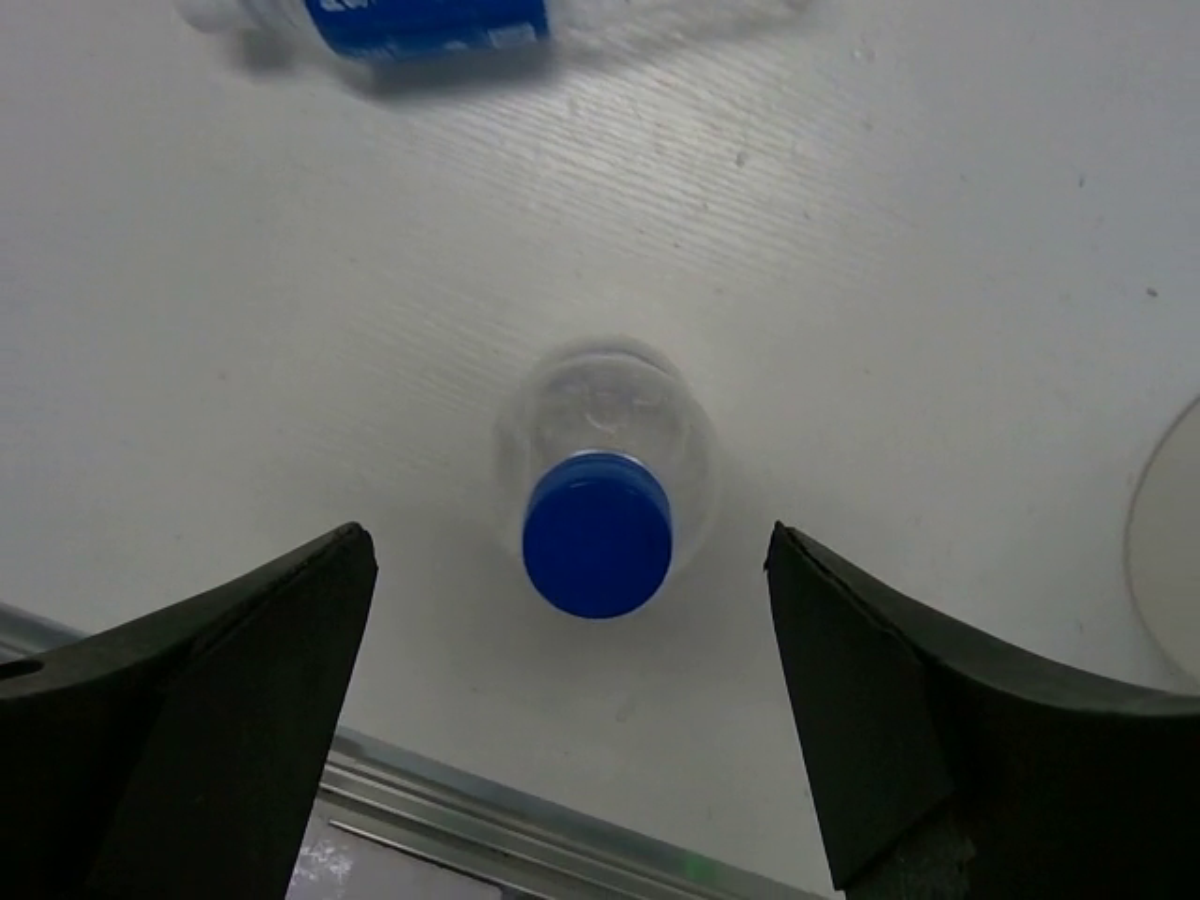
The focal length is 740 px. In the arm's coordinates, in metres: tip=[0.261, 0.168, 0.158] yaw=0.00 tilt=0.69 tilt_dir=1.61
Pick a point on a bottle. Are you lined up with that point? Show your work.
Bottle: pixel (614, 402)
Where the gripper would land if lowered straight down: (569, 542)
Error right in the image ≈ 0.007 m
Error up in the image ≈ 0.011 m
Image right, in the arm's axes = (cos(yaw), sin(yaw)) = (cos(0.00), sin(0.00)) = (1.000, 0.000)
Image up, in the arm's axes = (-sin(yaw), cos(yaw)) = (0.000, 1.000)
Move = error right × image right + error up × image up = 0.007 × (1.000, 0.000) + 0.011 × (0.000, 1.000) = (0.007, 0.011) m
Target = tip + move = (0.261, 0.168) + (0.007, 0.011) = (0.268, 0.179) m
Length of the move = √(0.007² + 0.011²) = 0.013 m
Lined up (within 0.02 m)? 0.013 < 0.02, so yes
